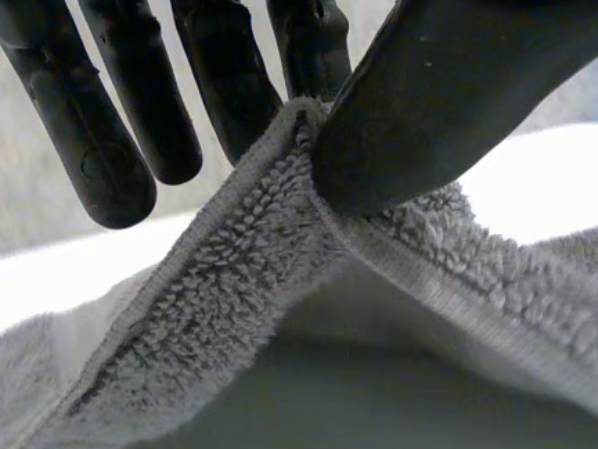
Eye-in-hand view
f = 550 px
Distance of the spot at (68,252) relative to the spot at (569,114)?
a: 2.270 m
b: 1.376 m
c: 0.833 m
c

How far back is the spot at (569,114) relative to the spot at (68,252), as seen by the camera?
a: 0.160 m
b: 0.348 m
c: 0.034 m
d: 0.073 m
b

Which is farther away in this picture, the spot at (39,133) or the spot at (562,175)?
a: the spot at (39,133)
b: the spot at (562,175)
b

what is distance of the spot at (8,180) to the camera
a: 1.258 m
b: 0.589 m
b

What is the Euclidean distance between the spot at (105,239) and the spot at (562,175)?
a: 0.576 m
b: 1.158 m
a

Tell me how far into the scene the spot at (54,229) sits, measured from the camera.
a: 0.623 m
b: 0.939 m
a

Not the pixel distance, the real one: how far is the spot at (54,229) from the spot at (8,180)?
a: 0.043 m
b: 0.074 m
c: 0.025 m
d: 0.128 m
b

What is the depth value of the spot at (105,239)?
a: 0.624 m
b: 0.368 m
a

